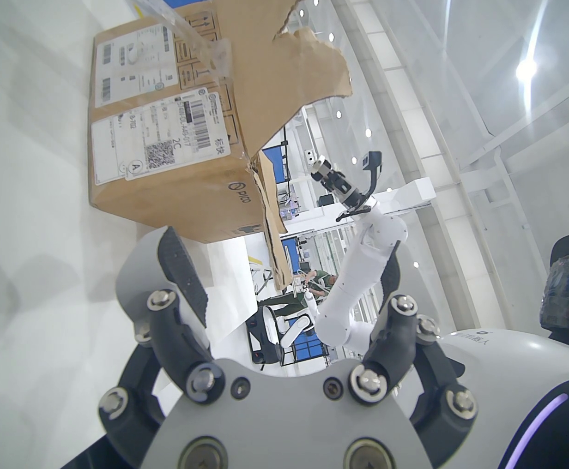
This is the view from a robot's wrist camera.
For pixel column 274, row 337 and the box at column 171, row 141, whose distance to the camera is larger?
pixel column 274, row 337
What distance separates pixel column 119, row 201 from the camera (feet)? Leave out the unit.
0.7
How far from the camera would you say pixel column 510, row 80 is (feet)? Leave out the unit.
10.1
